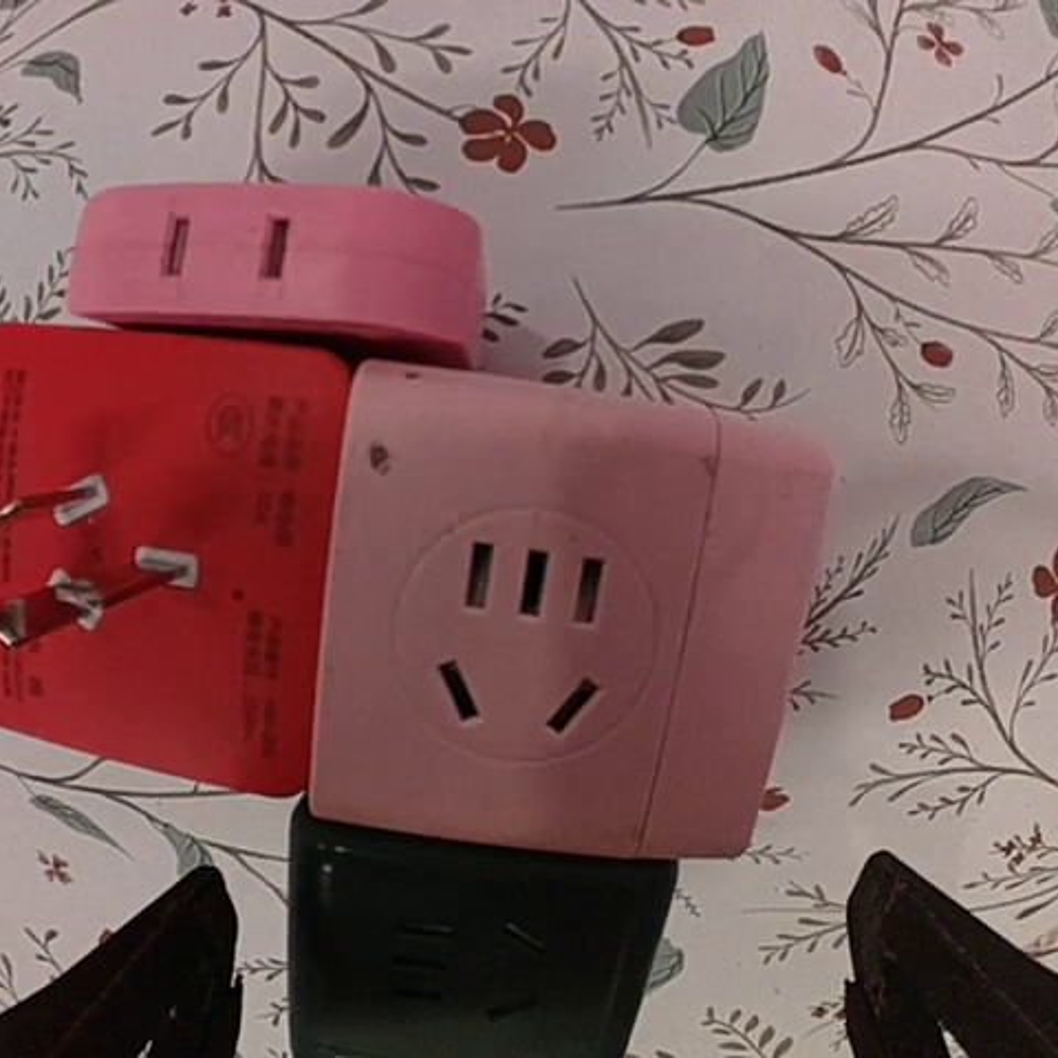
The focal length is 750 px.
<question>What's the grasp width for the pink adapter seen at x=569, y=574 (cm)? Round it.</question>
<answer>6 centimetres</answer>
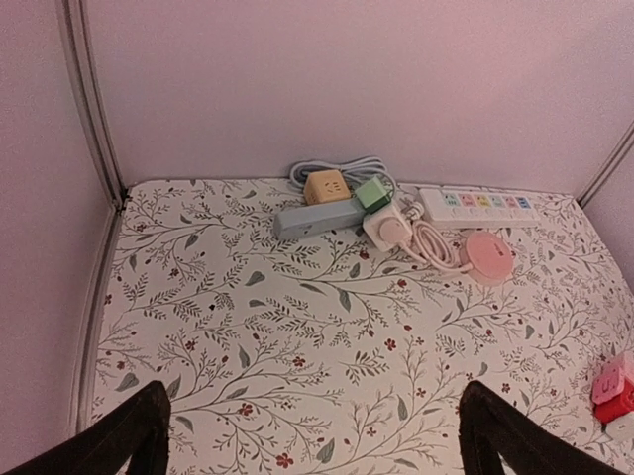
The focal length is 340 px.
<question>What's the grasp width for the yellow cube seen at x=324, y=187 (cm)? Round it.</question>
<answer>7 centimetres</answer>
